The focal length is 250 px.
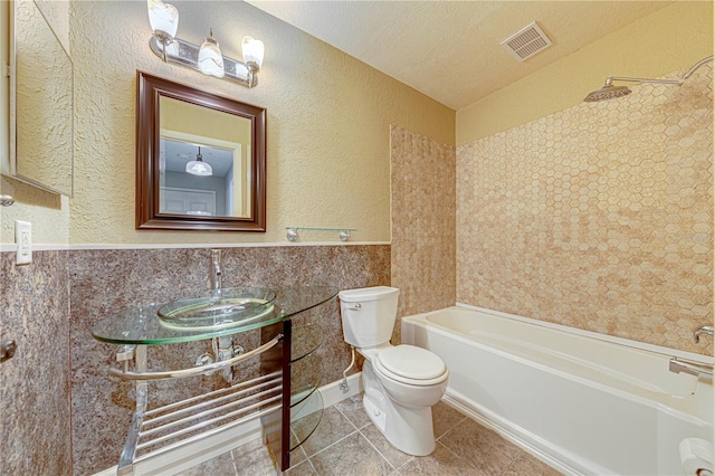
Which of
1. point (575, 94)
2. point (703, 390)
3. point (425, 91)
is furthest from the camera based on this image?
point (425, 91)

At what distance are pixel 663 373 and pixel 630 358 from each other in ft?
0.43

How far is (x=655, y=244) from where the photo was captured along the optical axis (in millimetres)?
1479

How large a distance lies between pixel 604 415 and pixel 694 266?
0.99 meters

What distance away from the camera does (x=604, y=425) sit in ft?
3.75

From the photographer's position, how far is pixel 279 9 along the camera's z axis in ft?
4.81

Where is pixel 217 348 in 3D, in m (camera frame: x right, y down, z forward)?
(-0.68, 0.54, 1.21)

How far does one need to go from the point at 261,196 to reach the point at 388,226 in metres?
1.00

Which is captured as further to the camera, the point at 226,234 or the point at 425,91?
the point at 425,91

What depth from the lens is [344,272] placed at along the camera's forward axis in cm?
177

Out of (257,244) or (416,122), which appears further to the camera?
(416,122)

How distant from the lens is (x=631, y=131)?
156 centimetres

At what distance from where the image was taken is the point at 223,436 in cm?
133

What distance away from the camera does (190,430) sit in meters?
1.14

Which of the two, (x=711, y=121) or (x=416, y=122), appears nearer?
(x=711, y=121)

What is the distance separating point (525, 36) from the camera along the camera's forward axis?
1.64 metres

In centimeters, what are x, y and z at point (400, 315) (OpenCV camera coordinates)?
(36, 65, 208)

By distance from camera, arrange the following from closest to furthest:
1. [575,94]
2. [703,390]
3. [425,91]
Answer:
[703,390] → [575,94] → [425,91]

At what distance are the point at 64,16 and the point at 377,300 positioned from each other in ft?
6.36

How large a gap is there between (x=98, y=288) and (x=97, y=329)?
0.22 m

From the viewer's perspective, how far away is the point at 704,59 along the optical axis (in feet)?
4.01

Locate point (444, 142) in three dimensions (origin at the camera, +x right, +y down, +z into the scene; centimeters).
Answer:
(84, -93, 242)

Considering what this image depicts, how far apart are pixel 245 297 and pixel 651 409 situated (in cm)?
187
